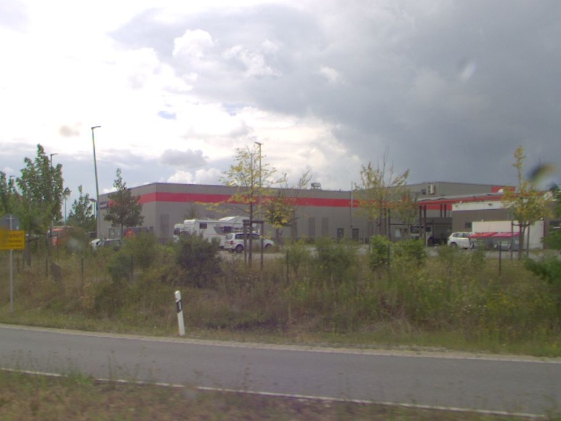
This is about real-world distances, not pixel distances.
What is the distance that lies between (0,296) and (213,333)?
534 inches

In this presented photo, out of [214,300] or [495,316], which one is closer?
[495,316]

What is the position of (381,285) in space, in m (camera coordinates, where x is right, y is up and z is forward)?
(2.68, -1.94, 16.51)

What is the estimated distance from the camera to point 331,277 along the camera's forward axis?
18.1 m

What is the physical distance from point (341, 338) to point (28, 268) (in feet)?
54.9

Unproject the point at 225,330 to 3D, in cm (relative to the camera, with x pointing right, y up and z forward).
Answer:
(-149, -309, 1604)

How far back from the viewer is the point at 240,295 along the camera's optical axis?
18.0 m

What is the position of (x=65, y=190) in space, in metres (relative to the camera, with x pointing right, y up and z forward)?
(-12.13, 1.12, 33.14)

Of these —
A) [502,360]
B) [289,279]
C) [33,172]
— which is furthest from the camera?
[33,172]

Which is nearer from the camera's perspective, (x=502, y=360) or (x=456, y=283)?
(x=502, y=360)

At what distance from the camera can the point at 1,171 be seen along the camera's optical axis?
4524 cm

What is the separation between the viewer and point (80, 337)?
1272cm

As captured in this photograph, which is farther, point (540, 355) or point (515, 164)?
point (515, 164)

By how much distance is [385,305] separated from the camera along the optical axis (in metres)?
16.5

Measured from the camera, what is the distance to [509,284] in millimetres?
16854

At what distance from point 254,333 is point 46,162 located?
22.4 meters

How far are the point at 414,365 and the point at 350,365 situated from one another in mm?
1052

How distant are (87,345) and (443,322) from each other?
8.56 m

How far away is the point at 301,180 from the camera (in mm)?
27914

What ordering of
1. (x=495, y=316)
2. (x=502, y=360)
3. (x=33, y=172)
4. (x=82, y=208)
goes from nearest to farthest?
1. (x=502, y=360)
2. (x=495, y=316)
3. (x=33, y=172)
4. (x=82, y=208)

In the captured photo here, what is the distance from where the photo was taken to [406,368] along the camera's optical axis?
9.28 m

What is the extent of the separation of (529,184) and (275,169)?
9690 millimetres

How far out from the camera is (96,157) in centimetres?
3486
